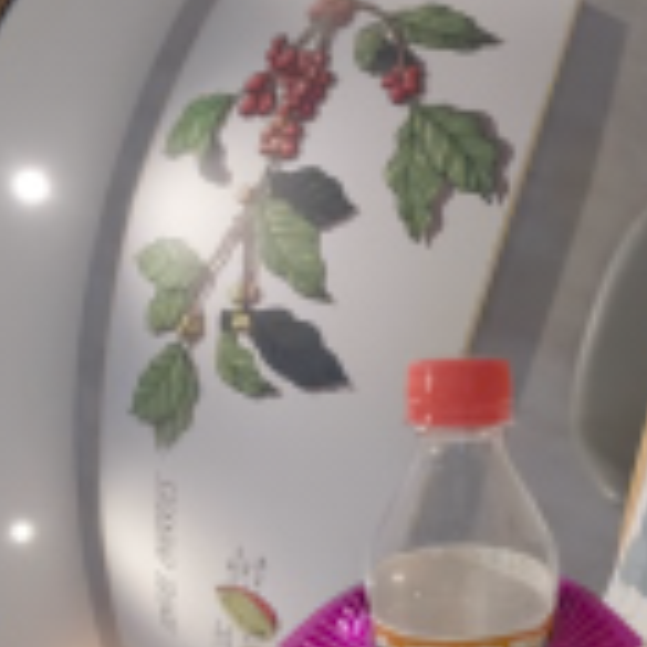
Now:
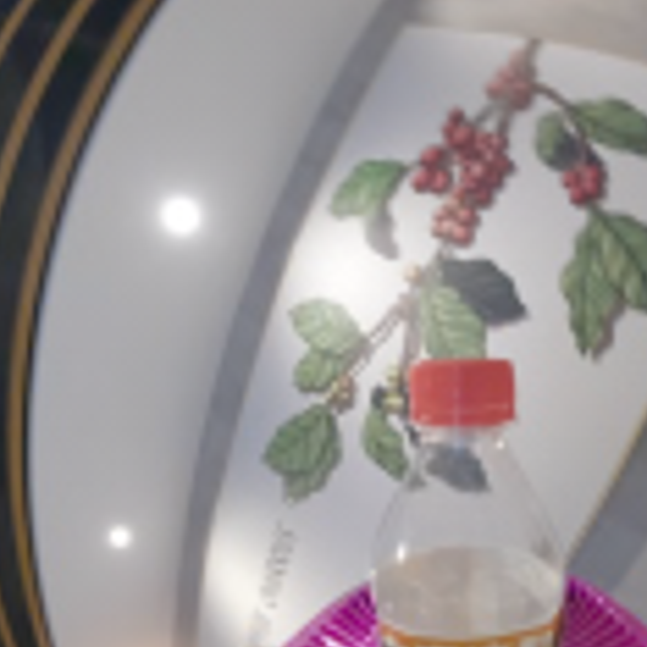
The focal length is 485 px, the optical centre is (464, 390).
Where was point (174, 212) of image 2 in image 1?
[25, 184]
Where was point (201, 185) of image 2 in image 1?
[48, 152]
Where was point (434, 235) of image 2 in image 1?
[262, 154]
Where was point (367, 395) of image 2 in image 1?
[215, 321]
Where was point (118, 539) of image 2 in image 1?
[22, 532]
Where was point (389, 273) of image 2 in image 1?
[224, 199]
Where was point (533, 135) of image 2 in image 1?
[353, 47]
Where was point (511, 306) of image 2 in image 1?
[341, 207]
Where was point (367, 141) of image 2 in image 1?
[197, 80]
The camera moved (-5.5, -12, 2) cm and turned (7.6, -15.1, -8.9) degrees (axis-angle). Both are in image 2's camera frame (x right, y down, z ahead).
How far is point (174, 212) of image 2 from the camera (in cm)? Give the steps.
Match in image 1: (25, 184)
Lens distortion: too large to triangulate
Depth by eye ≈ 133.3 cm
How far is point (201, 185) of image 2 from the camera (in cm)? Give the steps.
Match in image 1: (48, 152)
Lens distortion: too large to triangulate
Depth by eye ≈ 136.7 cm
